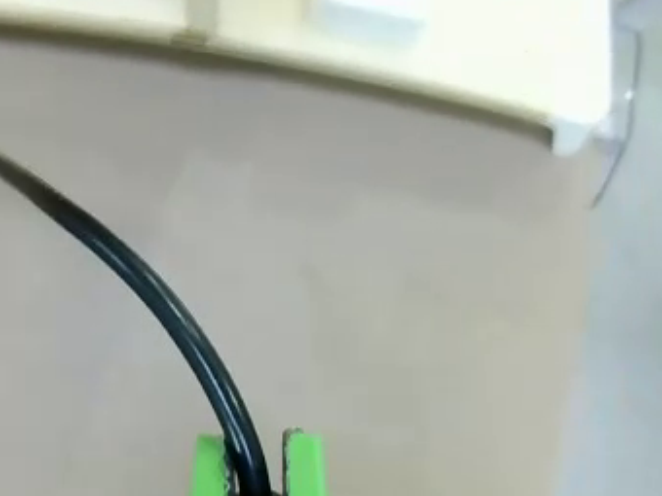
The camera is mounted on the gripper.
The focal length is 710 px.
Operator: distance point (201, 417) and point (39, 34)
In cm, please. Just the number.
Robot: 27.5
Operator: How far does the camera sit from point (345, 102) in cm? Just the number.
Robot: 45.7
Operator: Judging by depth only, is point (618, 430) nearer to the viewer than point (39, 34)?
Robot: no
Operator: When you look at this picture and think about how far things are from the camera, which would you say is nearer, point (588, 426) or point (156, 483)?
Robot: point (156, 483)
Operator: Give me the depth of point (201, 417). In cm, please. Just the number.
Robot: 41.3
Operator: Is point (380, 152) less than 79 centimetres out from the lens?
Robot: yes
